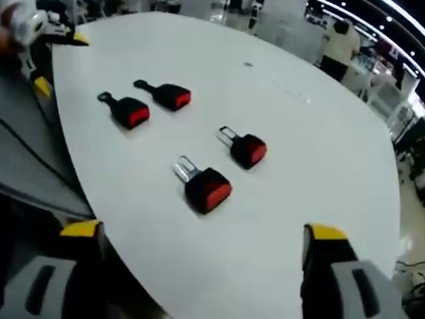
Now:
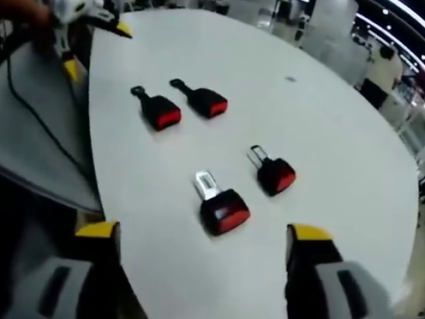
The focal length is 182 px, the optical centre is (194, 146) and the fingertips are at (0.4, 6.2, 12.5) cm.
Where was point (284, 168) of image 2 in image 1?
[254, 142]
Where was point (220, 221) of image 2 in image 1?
[206, 199]
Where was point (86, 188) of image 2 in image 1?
[70, 192]
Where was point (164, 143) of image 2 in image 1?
[138, 139]
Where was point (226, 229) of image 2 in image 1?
[213, 206]
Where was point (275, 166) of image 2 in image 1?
[245, 142]
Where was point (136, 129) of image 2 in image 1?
[109, 131]
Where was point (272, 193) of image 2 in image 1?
[248, 166]
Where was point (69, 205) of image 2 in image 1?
[55, 209]
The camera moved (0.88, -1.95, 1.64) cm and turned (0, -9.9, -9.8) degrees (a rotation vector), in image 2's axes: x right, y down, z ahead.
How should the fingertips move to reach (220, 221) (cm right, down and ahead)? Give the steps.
In image 1: (206, 199)
Lens distortion: too large to triangulate
Depth ≈ 19.6 cm
Right of the camera ≈ 3.1 cm
Down from the camera ≈ 8.7 cm
Offset = (right, down, depth) − fingertips = (3.1, 8.7, 19.6) − (0.4, 6.2, 12.5) = (2.7, 2.5, 7.1) cm
Would closing now pinch that exact spot? no
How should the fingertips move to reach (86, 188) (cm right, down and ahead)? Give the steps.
In image 1: (70, 192)
Lens distortion: too large to triangulate
Depth ≈ 22.8 cm
Right of the camera ≈ -15.7 cm
Down from the camera ≈ 6.1 cm
Offset = (right, down, depth) − fingertips = (-15.7, 6.1, 22.8) − (0.4, 6.2, 12.5) = (-16.1, -0.1, 10.3) cm
Would closing now pinch that exact spot? no
